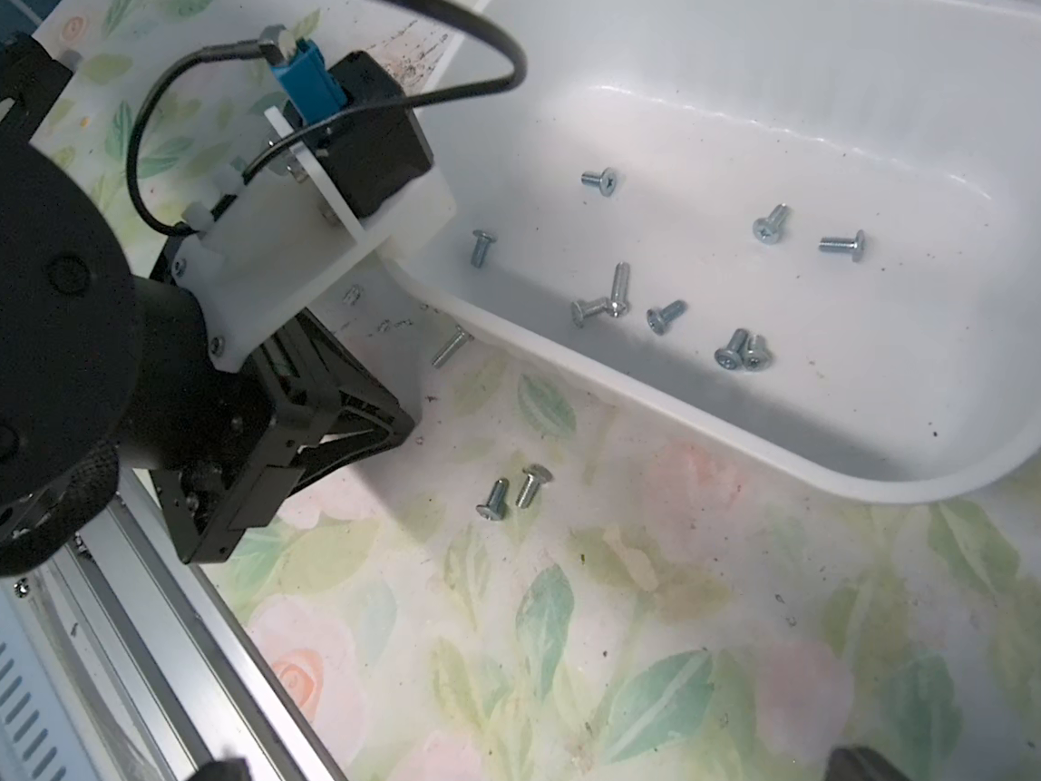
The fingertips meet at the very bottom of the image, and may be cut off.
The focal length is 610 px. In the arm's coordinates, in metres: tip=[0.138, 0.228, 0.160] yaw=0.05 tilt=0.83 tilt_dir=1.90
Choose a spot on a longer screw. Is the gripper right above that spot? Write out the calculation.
Longer screw: pixel (726, 355)
Where the gripper would land: (636, 701)
Error right in the picture ≈ 0.045 m
Error up in the picture ≈ 0.125 m
Picture right, in the arm's axes = (cos(yaw), sin(yaw)) = (cos(0.05), sin(0.05)) = (0.999, 0.050)
Picture up, in the arm's axes = (-sin(yaw), cos(yaw)) = (-0.050, 0.999)
Move = error right · picture right + error up · picture up = 0.045 · (0.999, 0.050) + 0.125 · (-0.050, 0.999) = (0.039, 0.127) m
Goal = tip + move = (0.138, 0.228) + (0.039, 0.127) = (0.177, 0.355) m
Length of the move = √(0.039² + 0.127²) = 0.133 m
Lined up (within 0.02 m)? 0.133 ≥ 0.02, so no
